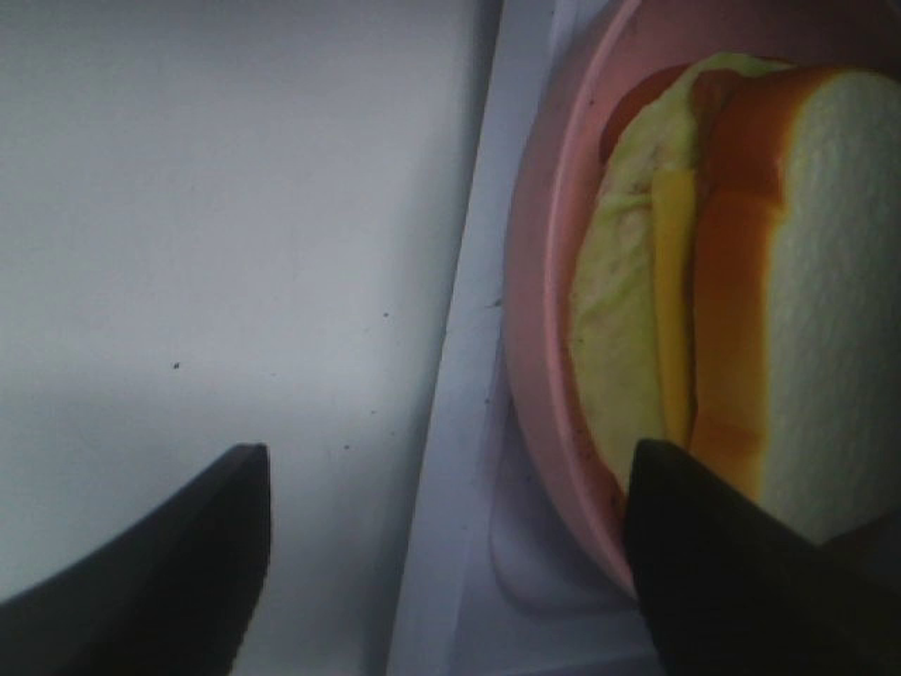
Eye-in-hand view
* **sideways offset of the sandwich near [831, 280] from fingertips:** right: 93mm
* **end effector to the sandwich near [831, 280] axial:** 59mm
